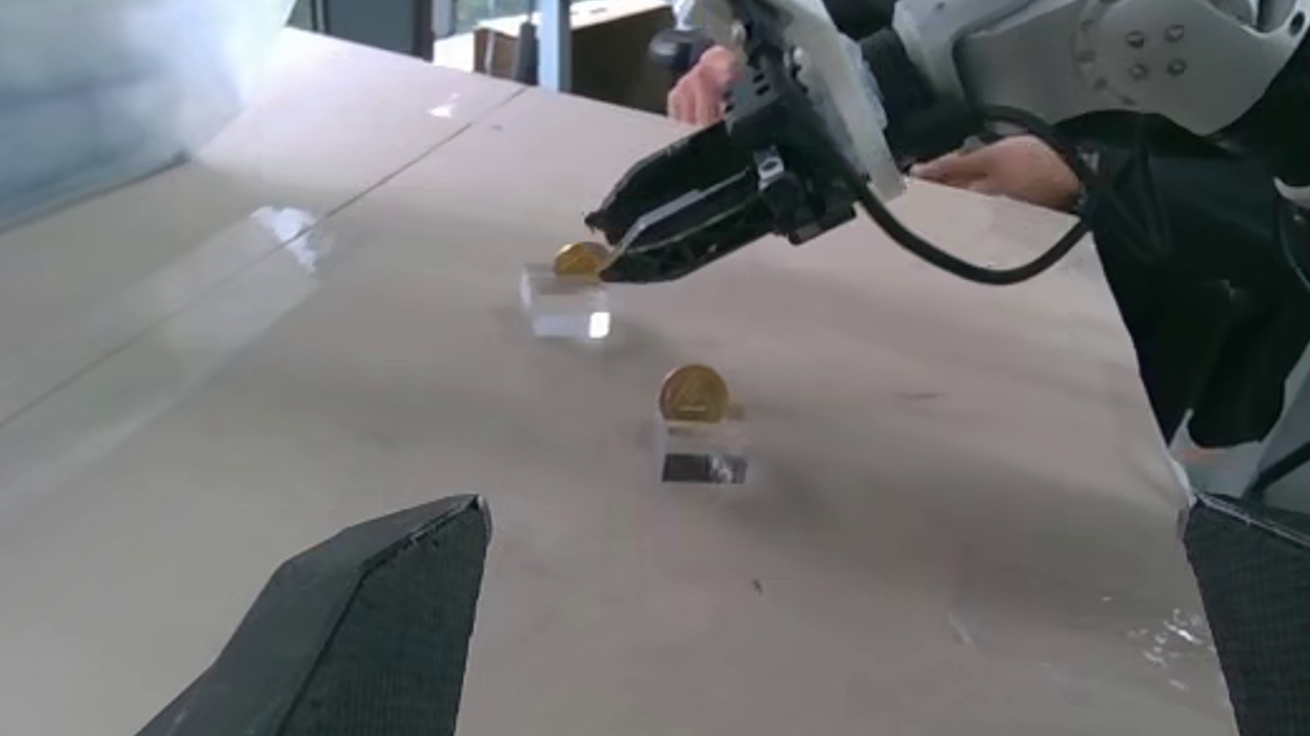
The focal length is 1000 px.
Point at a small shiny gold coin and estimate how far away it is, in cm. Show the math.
Position in the image: (691, 391)
Opposite edges: (661, 393), (726, 393)
Size in pixels = 726 - 661 = 65 px
Real size ≈ 2.2 cm
Distance from the camera = focal length * real size / size in pixels = 1000 * 2.2 / 65 = 33.8 cm
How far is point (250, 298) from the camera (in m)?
0.37
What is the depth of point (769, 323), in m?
0.42
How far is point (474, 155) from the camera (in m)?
0.53
